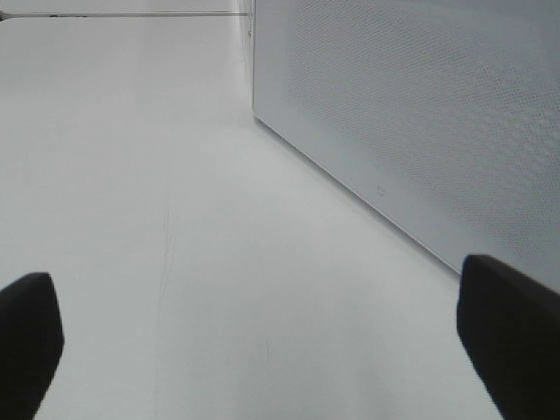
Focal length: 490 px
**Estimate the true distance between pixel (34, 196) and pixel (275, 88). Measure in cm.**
Approx. 25.5 cm.

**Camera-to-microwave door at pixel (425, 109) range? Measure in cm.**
Approx. 35.6 cm.

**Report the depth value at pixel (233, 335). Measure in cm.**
Approx. 39.6 cm.

